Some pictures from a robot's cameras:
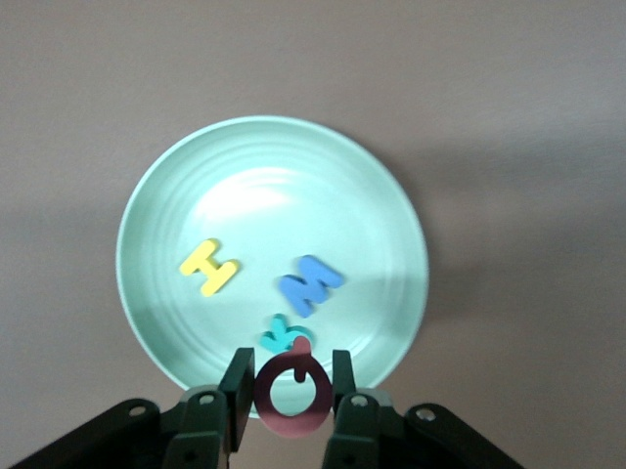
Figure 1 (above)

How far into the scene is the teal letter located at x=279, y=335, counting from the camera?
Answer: around 10.4 inches
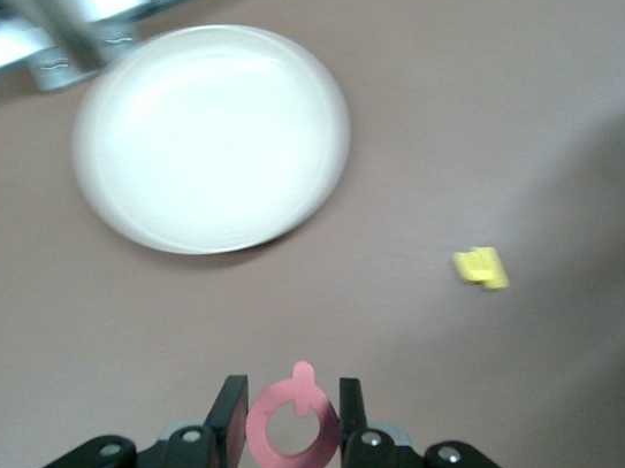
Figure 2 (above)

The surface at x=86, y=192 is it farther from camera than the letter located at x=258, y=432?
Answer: yes
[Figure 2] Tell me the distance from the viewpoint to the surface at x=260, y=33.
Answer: around 15.0 inches
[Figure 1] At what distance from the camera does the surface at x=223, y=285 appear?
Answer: around 10.4 inches
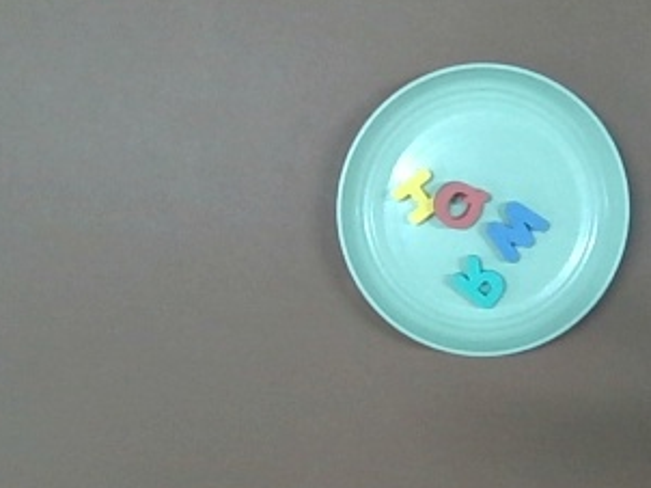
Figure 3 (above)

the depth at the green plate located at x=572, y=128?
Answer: around 22.2 inches
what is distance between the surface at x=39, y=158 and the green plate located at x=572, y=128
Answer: around 15.0 inches
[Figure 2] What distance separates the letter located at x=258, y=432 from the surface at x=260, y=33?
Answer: around 13.1 inches
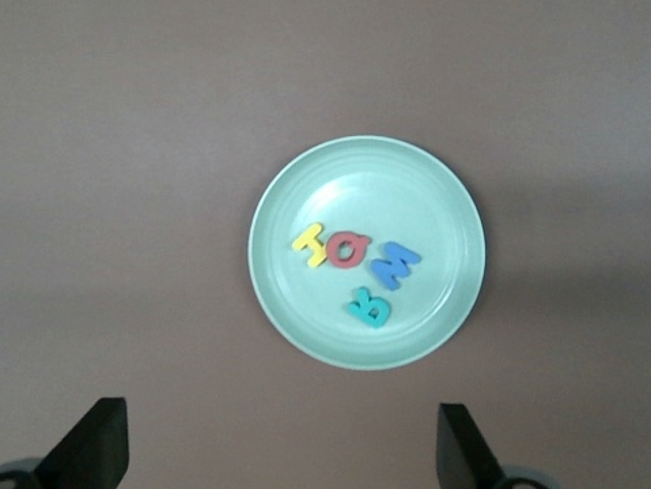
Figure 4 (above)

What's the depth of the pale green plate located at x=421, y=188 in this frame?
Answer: around 17.7 inches
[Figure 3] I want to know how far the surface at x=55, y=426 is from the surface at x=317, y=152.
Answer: around 11.1 inches
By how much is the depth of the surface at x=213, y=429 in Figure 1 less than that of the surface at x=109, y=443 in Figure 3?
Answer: 21.1 inches
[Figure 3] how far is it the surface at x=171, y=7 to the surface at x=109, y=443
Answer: around 12.6 inches
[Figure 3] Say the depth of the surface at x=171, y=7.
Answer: around 24.1 inches
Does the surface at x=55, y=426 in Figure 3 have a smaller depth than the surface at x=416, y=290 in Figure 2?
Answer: no
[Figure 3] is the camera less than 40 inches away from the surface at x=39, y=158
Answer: yes
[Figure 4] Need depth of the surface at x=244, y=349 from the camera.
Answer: around 19.6 inches
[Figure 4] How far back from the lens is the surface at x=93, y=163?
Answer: around 19.2 inches
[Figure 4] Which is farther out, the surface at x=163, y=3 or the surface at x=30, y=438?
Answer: the surface at x=30, y=438
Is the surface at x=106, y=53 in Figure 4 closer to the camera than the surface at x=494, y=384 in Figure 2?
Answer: no
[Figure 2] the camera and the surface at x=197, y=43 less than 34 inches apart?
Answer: yes
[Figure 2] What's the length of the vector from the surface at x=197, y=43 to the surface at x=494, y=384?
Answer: around 14.2 inches
